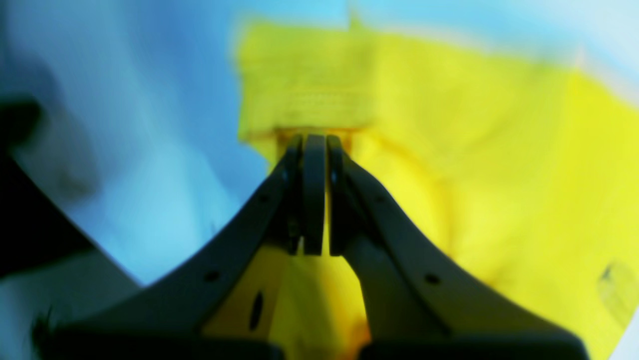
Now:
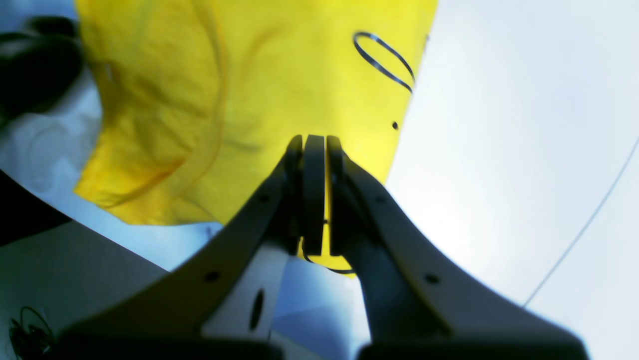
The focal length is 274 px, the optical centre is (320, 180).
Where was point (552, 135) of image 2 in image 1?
out of view
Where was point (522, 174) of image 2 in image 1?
out of view
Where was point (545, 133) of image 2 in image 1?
out of view
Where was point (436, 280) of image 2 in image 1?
on the gripper
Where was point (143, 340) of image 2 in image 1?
on the gripper
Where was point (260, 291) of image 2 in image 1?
on the gripper
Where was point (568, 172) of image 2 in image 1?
out of view
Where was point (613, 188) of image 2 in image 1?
out of view
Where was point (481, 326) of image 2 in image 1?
on the gripper
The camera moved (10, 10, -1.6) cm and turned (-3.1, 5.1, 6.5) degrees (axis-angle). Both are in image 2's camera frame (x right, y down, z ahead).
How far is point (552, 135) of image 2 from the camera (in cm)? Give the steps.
Same point in image 1: out of view, so can't triangulate
Depth by eye ≈ 18.5 cm
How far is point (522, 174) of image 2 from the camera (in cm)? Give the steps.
Same point in image 1: out of view, so can't triangulate
Depth by eye ≈ 19.3 cm
